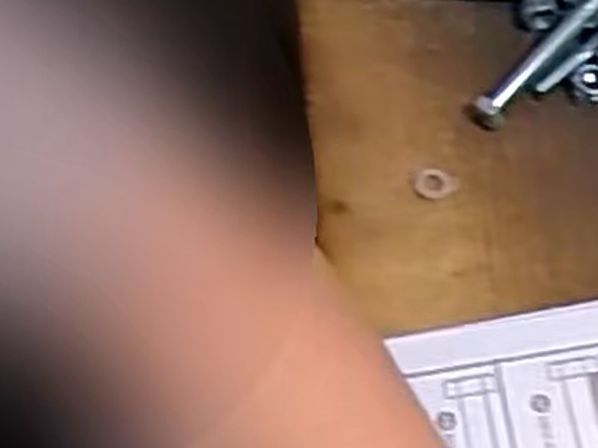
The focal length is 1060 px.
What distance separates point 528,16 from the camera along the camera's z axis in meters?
0.503

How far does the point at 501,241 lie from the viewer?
45.0 centimetres

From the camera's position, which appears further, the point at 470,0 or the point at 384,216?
the point at 470,0

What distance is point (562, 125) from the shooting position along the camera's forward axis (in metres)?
0.482

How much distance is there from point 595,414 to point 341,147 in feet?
0.535

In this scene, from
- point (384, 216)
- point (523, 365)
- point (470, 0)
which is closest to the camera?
point (523, 365)

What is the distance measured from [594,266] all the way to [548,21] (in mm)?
130

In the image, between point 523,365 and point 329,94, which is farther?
point 329,94

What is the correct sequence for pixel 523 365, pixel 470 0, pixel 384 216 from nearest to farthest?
pixel 523 365
pixel 384 216
pixel 470 0

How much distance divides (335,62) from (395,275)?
11.1 cm

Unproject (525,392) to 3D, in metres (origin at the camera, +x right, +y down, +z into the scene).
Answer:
(0.086, 0.065, 0.403)

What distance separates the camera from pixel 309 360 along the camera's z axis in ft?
1.040

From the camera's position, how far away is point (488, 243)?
1.476ft

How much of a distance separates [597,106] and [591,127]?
0.034ft

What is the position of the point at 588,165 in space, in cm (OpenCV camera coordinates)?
(13.0, -2.6, 46.9)

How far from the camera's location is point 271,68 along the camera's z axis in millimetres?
1123

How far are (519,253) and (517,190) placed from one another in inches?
1.28

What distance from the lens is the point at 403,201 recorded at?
46.2 centimetres

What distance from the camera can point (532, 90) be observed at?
0.485 meters

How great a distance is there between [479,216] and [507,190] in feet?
0.065

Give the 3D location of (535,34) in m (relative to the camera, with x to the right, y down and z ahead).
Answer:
(0.113, -0.092, 0.503)

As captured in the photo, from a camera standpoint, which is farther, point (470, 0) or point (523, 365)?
point (470, 0)

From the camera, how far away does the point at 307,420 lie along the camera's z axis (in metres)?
0.314
